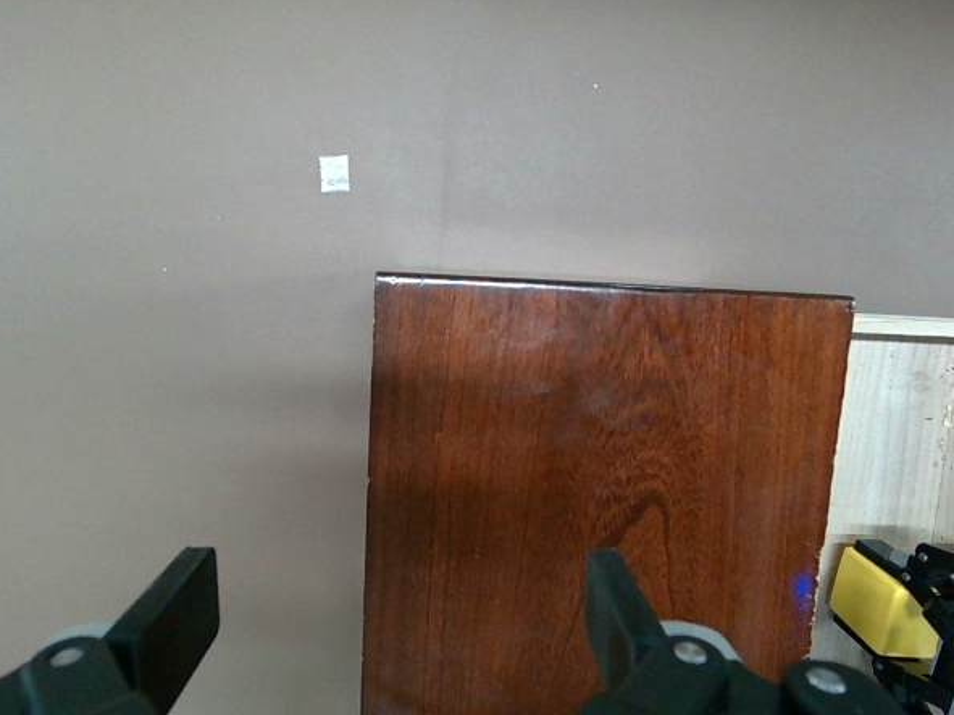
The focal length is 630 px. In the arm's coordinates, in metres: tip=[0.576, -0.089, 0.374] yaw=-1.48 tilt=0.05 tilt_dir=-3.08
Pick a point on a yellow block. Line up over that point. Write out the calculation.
Yellow block: pixel (874, 602)
Where the gripper would land: (424, 405)
Gap right in the image ≈ 0.289 m
Gap up in the image ≈ -0.154 m
Image right, in the arm's axes = (cos(yaw), sin(yaw)) = (cos(-1.48), sin(-1.48)) = (0.091, -0.996)
Image up, in the arm's axes = (-sin(yaw), cos(yaw)) = (0.996, 0.091)
Move = gap right × image right + gap up × image up = 0.289 × (0.091, -0.996) + (-0.154) × (0.996, 0.091) = (-0.127, -0.302) m
New position = tip + move = (0.576, -0.089) + (-0.127, -0.302) = (0.449, -0.391) m
Length of the move = √((-0.127)² + (-0.302)²) = 0.328 m
Already lined up (within 0.02 m)? 0.328 ≥ 0.02, so no
